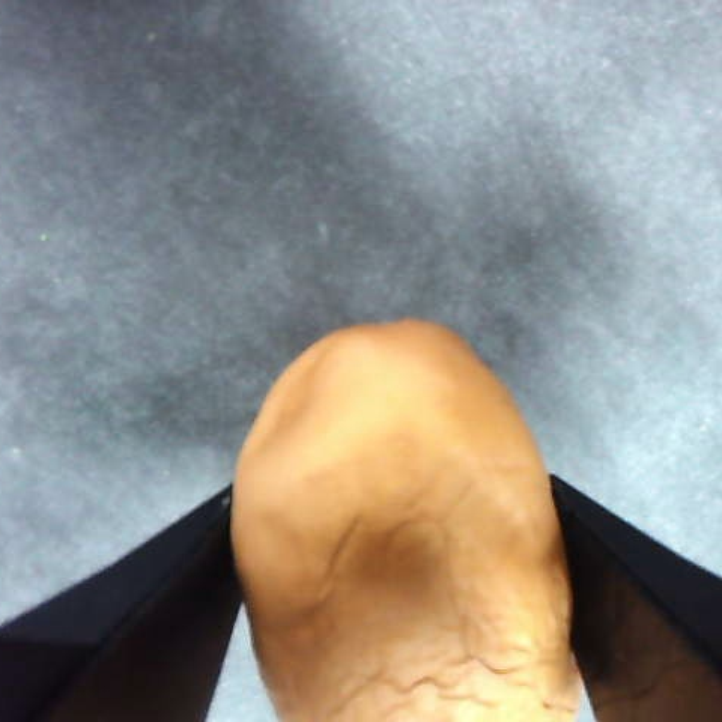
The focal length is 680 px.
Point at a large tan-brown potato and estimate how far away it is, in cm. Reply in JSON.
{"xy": [397, 545], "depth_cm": 9.6}
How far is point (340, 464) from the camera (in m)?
0.097
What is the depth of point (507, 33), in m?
0.138
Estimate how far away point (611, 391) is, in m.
0.154
